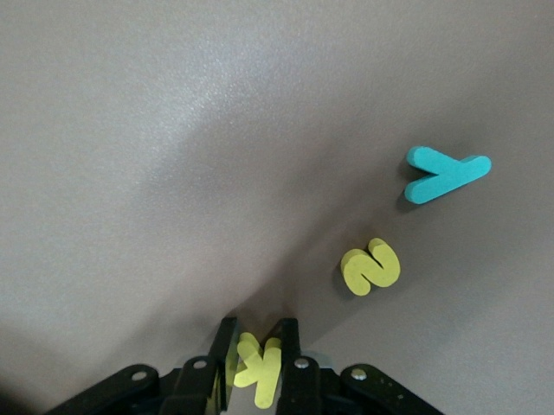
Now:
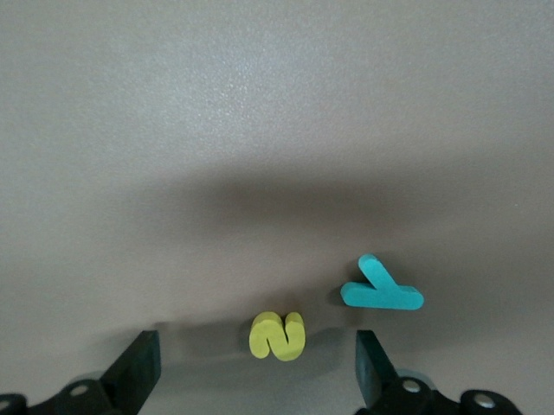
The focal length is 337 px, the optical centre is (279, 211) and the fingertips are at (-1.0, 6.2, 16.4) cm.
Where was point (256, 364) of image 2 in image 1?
[363, 303]
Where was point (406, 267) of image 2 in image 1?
[457, 140]
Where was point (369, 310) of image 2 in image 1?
[441, 199]
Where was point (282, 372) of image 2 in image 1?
[392, 299]
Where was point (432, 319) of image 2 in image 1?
[507, 176]
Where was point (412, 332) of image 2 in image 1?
[495, 198]
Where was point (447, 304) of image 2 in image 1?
[516, 153]
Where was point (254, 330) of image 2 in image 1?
[346, 272]
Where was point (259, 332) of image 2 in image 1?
[351, 271]
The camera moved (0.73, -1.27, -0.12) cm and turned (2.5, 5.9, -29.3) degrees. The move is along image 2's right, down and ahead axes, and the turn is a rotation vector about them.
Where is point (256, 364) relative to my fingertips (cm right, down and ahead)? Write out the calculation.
Match in image 1: (363, 303)
Lens distortion: small
Corrected for the turn = (363, 303) rotated by (-2.5, -5.9, 29.3) degrees = (270, 338)
Shift in y = 338 - 364 = -26 px
Pixels from centre = 338 - 211 = 127 px
Depth = (focal length × move down - pixels from centre × move ahead) / shift = (337 × (-1.27) - 127 × (-0.12)) / (-26) = (-427.99 - (-15.24)) / (-26) = -412.75 / (-26) = 15.9 cm
Right of the camera = (x - centre x) × depth / focal length = (256 - 279) × 15.9 / 337 = -1.1 cm
Down from the camera = (y - centre y) × depth / focal length = (364 - 211) × 15.9 / 337 = 7.2 cm
Offset = (right, down, depth) - fingertips = (-1.1, 7.2, 15.9) - (-1.0, 6.2, 16.4) = (-0.1, 1.0, -0.5) cm
Between the fingers? maybe
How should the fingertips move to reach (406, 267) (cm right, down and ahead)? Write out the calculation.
Match in image 1: (457, 140)
Lens distortion: small
Corrected for the turn = (457, 140) rotated by (-2.5, -5.9, 29.3) degrees = (423, 240)
Shift in y = 240 - 267 = -27 px
Pixels from centre = 240 - 211 = 29 px
Depth = (focal length × move down - pixels from centre × move ahead) / shift = (337 × (-1.27) - 29 × (-0.12)) / (-27) = (-427.99 - (-3.48)) / (-27) = -424.51 / (-27) = 15.7 cm
Right of the camera = (x - centre x) × depth / focal length = (406 - 279) × 15.7 / 337 = 5.9 cm
Down from the camera = (y - centre y) × depth / focal length = (267 - 211) × 15.7 / 337 = 2.6 cm
Offset = (right, down, depth) - fingertips = (5.9, 2.6, 15.7) - (-1.0, 6.2, 16.4) = (6.9, -3.6, -0.7) cm
Between the fingers? no
